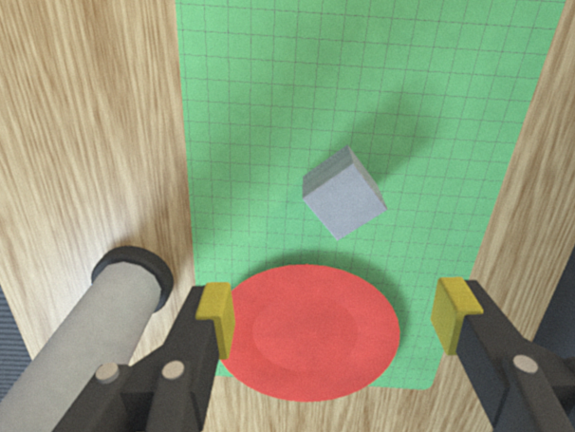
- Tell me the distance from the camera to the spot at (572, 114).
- Approx. 0.342 metres
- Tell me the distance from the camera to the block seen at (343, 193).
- Approx. 0.329 metres
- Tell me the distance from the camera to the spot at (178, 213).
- Approx. 0.408 metres
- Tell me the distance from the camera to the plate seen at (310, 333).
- Approx. 0.477 metres
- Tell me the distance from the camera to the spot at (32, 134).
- Approx. 0.373 metres
